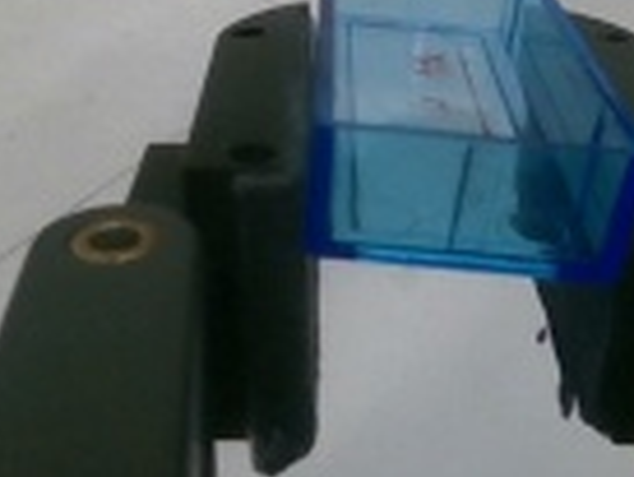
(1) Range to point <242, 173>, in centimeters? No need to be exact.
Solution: It's roughly 9 cm from the lens.
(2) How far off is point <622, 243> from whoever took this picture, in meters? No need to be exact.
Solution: The camera is 0.09 m from point <622, 243>.
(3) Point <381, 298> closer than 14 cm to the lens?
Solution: No.
